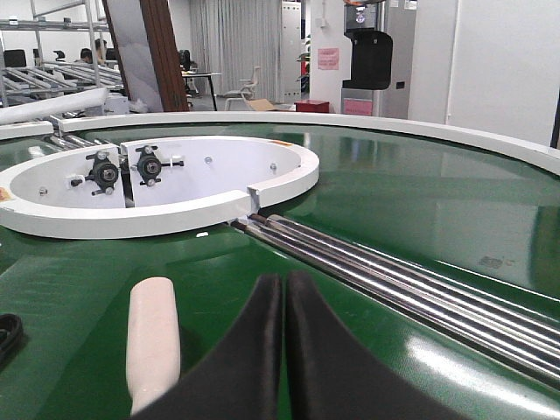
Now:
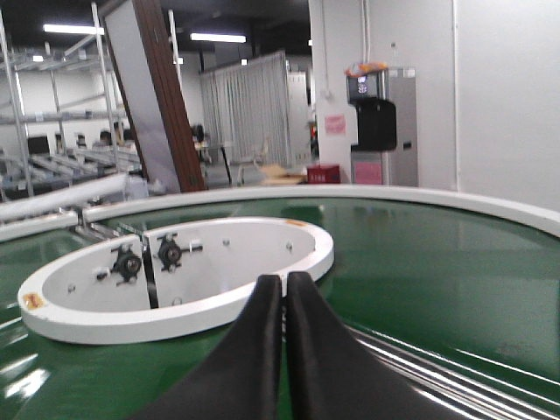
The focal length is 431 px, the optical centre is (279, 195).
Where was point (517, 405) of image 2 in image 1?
[495, 310]
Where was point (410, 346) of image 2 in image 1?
[390, 256]
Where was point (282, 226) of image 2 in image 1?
[267, 144]
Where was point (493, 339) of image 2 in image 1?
[474, 253]
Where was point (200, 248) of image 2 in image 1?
[181, 163]
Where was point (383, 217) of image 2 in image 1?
[369, 146]
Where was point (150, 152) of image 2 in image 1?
[132, 68]
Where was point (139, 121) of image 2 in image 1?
[121, 32]
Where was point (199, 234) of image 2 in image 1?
[180, 148]
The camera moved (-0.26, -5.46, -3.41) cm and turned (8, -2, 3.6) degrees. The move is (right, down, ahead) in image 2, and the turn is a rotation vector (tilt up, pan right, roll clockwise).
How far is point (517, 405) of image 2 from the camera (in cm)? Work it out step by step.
In image 1: (495, 310)
Lens distortion: small
Without the rotation = (495, 310) rotated by (-8, 2, -3.6) degrees = (534, 365)
Parallax in y = 365 - 405 = -40 px
Pixels from centre = 365 - 195 = 170 px
Depth = (focal length × move down - pixels from centre × move ahead) / parallax = (431 × (-5.46) - 170 × (-3.41)) / (-40) = (-2353.26 - (-579.7)) / (-40) = -1773.56 / (-40) = 44.3 cm
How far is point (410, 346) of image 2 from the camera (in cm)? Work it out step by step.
In image 1: (390, 256)
Lens distortion: small
Without the rotation = (390, 256) rotated by (-8, 2, -3.6) degrees = (415, 312)
Parallax in y = 312 - 346 = -34 px
Pixels from centre = 312 - 195 = 117 px
Depth = (focal length × move down - pixels from centre × move ahead) / parallax = (431 × (-5.46) - 117 × (-3.41)) / (-34) = (-2353.26 - (-398.97)) / (-34) = -1954.29 / (-34) = 57.5 cm
